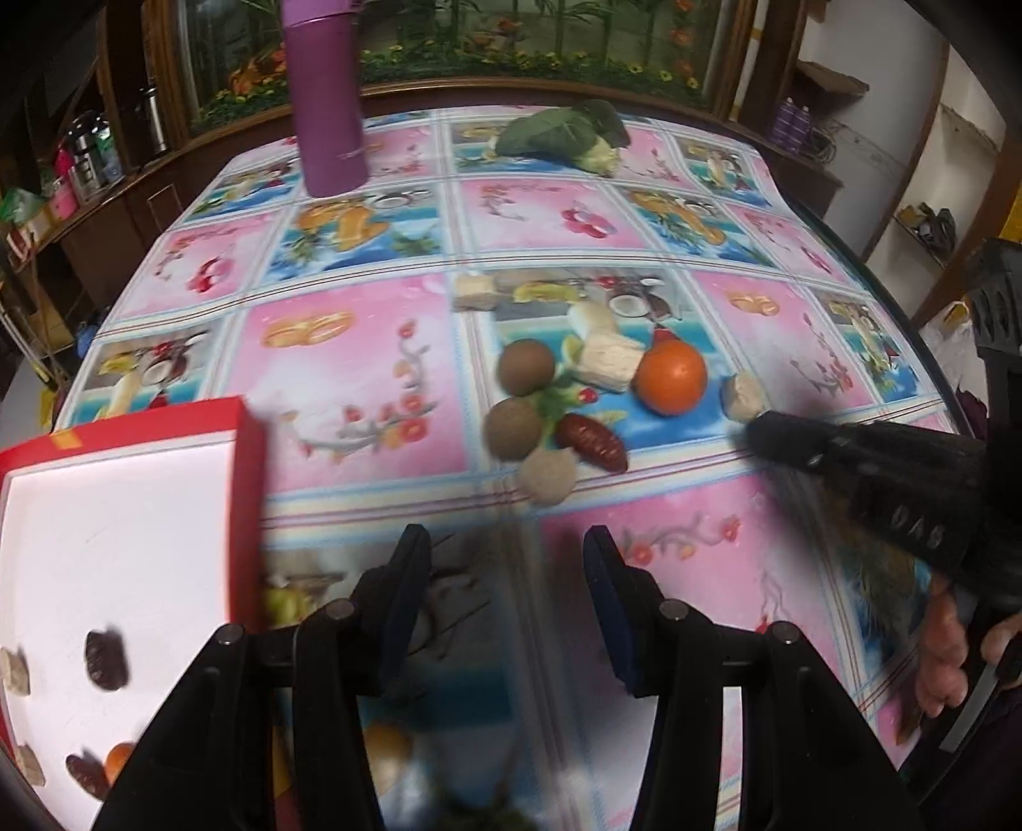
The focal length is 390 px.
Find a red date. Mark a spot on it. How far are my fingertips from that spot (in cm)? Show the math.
Where the fingertips would meet: at (506, 534), depth: about 13.1 cm
Red date: at (583, 434), depth: about 14.8 cm
Forward = object depth - fingertip depth = 14.8 - 13.1 = 1.7 cm
Right of the fingertips: about 2.9 cm
Down from the fingertips: about -3.4 cm
Total distance = sqrt(forward^2 + right^2 + down^2) = sqrt(1.7^2 + 2.9^2 + (-3.4)^2) = 4.8 cm
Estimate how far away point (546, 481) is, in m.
0.14
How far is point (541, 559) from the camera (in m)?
0.14
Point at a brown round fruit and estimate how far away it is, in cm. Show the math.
Location: (527, 365)
Edges: (498, 378), (552, 354)
Size in the image = sqrt((552 - 498)^2 + (378 - 354)^2) = 59 px
Real size: about 2.6 cm
Distance from the camera = focal length * real size / size in the image = 390 * 2.6 / 59 = 17.2 cm
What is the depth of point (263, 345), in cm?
18.3
